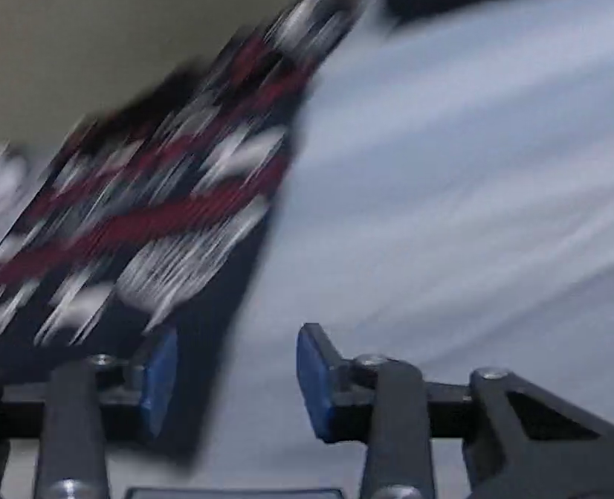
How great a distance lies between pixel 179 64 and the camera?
0.72 metres

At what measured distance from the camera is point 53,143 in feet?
2.83

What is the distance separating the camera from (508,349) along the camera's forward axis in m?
0.17

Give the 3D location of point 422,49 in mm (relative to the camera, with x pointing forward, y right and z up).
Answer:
(343, 76, 127)

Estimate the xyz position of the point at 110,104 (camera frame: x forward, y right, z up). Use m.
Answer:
(0.788, -0.290, 0.217)

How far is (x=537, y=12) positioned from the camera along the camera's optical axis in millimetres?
299

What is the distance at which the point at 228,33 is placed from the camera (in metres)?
0.67

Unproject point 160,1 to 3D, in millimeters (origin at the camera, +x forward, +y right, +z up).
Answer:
(658, -182, 319)

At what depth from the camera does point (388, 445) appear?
0.07m

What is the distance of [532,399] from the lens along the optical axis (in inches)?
3.46

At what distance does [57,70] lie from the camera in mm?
761

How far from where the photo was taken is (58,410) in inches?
3.05
